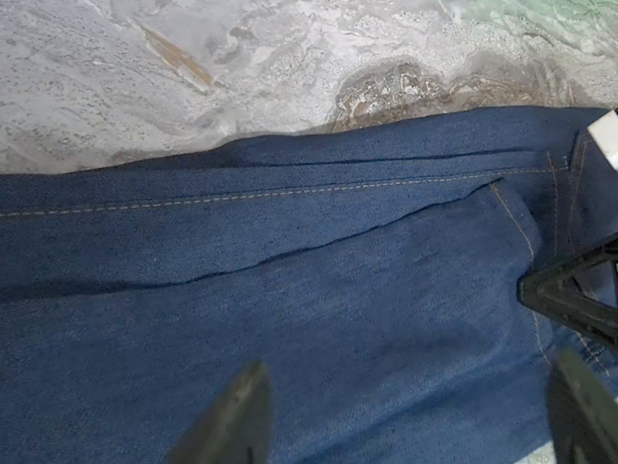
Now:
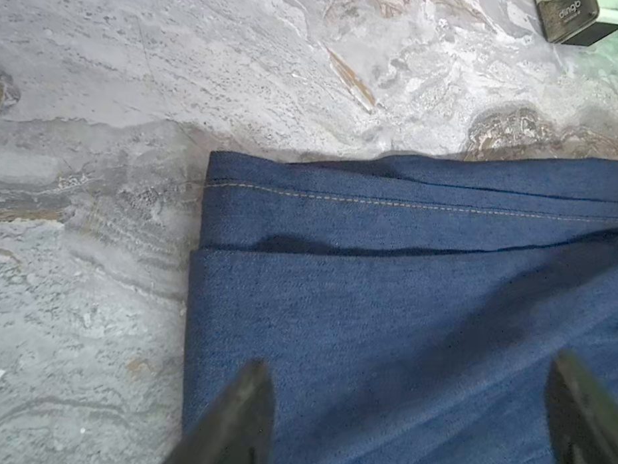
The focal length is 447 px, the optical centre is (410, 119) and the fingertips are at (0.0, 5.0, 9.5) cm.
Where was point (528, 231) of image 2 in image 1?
[407, 199]
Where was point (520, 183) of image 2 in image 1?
[393, 148]
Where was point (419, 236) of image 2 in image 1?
[271, 229]
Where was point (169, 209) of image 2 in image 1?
out of view
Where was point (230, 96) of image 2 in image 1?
[4, 99]
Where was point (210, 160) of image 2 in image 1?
out of view
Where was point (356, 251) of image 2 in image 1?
[189, 259]
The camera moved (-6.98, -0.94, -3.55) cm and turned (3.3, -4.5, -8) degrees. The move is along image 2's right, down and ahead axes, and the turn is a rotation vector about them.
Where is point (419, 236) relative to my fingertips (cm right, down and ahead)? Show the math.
Match in image 1: (271, 229)
Lens distortion: small
Without the rotation = (271, 229) rotated by (-3.3, 4.5, 8) degrees = (291, 236)
Parallax in x = 291 - 419 = -128 px
Pixels from centre = 291 - 410 = -119 px
Depth = (focal length × move right - pixels from centre × move ahead) / parallax = (447 × (-6.98) - (-119) × (-3.55)) / (-128) = (-3120.06 - 422.45) / (-128) = -3542.51 / (-128) = 27.7 cm
Right of the camera ≈ 0.6 cm
Down from the camera ≈ 6.8 cm
From the fingertips = (right, down, depth) - fingertips = (0.6, 6.8, 27.7) - (0.0, 5.0, 9.5) = (0.6, 1.8, 18.2) cm
Between the fingers? no
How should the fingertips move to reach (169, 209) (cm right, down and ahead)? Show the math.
Match in image 1: out of view, so can't triangulate
Depth ≈ 23.7 cm
Right of the camera ≈ -12.7 cm
Down from the camera ≈ 4.4 cm
From the fingertips = (right, down, depth) - fingertips = (-12.7, 4.4, 23.7) - (0.0, 5.0, 9.5) = (-12.7, -0.6, 14.2) cm
Between the fingers? no
